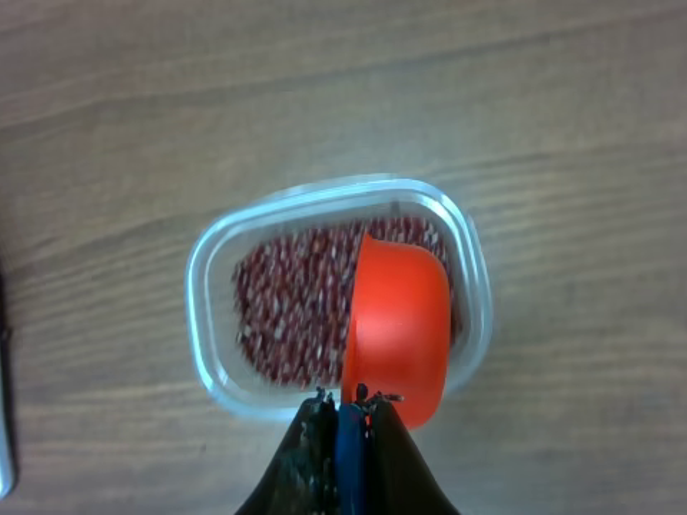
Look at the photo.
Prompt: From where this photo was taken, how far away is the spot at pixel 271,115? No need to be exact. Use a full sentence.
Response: In camera coordinates, the spot at pixel 271,115 has a depth of 34 cm.

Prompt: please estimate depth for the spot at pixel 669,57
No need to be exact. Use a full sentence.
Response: The camera is separated from the spot at pixel 669,57 by 29 cm.

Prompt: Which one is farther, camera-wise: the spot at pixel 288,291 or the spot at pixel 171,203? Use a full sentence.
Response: Comparing how far the spot at pixel 288,291 and the spot at pixel 171,203 are from the camera, the farther is the spot at pixel 171,203.

